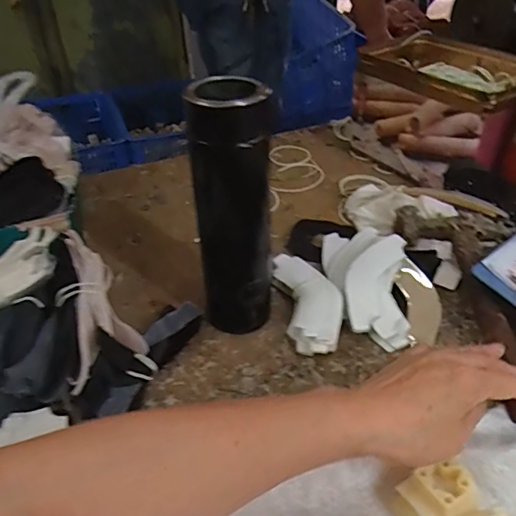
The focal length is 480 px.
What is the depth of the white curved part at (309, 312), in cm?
47.3
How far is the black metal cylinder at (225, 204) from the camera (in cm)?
41.5
